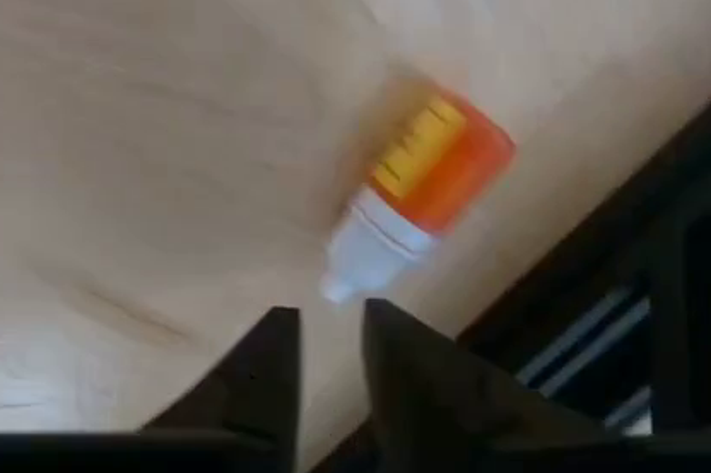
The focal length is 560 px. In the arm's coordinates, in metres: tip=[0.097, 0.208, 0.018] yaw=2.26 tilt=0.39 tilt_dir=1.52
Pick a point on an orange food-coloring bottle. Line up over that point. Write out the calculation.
Orange food-coloring bottle: pixel (423, 185)
Going straight down, the gripper lands at: (299, 257)
Error right in the image: about 0.021 m
Error up in the image: about 0.022 m
Image right, in the arm's axes = (cos(yaw), sin(yaw)) = (cos(2.26), sin(2.26)) = (-0.636, 0.772)
Image up, in the arm's axes = (-sin(yaw), cos(yaw)) = (-0.772, -0.636)
Move = error right * image right + error up * image up = 0.021 * (-0.636, 0.772) + 0.022 * (-0.772, -0.636) = (-0.030, 0.002) m
Target = tip + move = (0.097, 0.208) + (-0.030, 0.002) = (0.067, 0.210) m
Length of the move = sqrt((-0.030)^2 + 0.002^2) = 0.030 m
Lined up already (within 0.02 m)? 0.030 >= 0.02, so no
